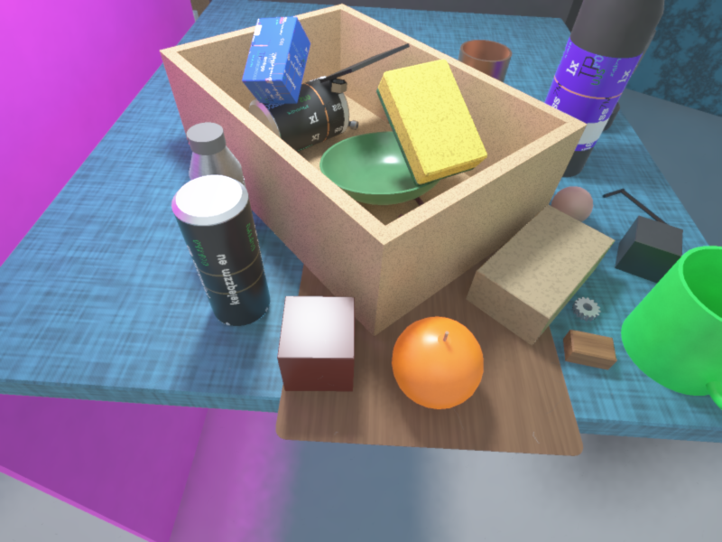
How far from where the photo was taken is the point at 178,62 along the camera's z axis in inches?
18.17

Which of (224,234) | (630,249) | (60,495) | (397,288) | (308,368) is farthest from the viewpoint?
(60,495)

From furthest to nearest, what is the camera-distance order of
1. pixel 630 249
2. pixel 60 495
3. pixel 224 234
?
pixel 60 495 → pixel 630 249 → pixel 224 234

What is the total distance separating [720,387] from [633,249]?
0.144 m

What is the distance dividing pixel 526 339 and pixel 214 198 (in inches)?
11.41

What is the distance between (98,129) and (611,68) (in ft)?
2.296

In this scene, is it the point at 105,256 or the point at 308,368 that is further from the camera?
the point at 105,256

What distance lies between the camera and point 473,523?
1.062 metres

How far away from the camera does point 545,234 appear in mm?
417

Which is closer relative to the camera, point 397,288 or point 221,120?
point 397,288

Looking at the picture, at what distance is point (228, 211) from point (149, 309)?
0.168 metres

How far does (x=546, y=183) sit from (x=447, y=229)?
15.8cm

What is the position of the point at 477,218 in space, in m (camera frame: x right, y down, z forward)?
(0.103, -0.046, 0.375)

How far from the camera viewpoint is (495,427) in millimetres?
337

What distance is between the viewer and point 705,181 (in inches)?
79.07

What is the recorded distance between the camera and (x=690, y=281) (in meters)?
0.380

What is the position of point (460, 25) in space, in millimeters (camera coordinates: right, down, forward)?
(203, -498, 868)

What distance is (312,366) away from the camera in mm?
319

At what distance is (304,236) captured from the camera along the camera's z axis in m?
0.403

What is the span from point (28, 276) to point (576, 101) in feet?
1.979

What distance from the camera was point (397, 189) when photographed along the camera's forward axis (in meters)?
0.494

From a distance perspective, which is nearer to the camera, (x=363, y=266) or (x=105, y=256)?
(x=363, y=266)

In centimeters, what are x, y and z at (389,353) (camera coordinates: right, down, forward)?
(2.5, 7.3, 37.7)
